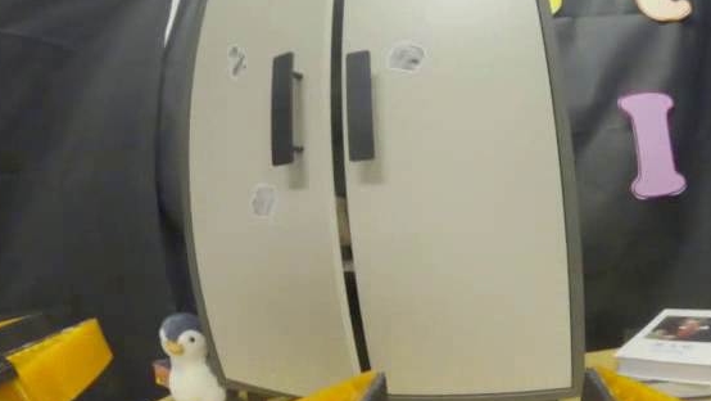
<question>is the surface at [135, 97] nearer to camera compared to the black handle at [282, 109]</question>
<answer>no</answer>
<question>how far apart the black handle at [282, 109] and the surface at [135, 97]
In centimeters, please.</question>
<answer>70.4cm</answer>
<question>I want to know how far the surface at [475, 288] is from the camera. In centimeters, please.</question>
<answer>42.4cm</answer>
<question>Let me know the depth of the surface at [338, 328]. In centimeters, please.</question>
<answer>45.7cm</answer>
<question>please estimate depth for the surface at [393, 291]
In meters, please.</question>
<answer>0.446m</answer>
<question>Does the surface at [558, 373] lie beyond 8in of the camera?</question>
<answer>yes</answer>
